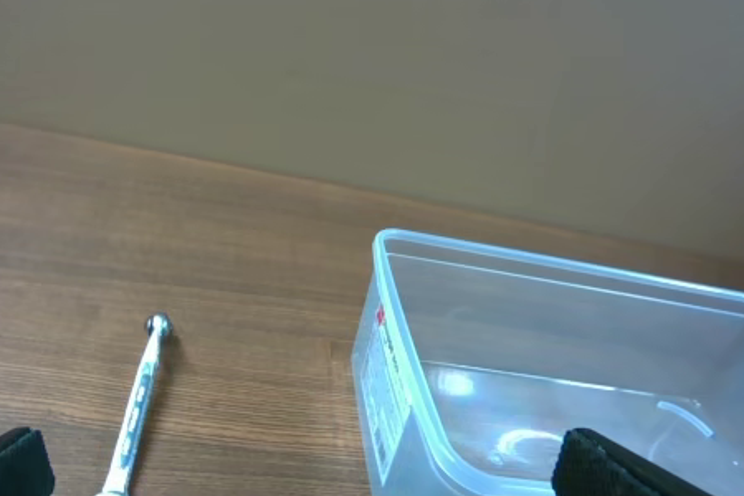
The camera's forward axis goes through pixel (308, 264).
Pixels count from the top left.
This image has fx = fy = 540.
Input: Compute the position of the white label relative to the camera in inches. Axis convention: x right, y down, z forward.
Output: (1.5, 2.4, 10.7)
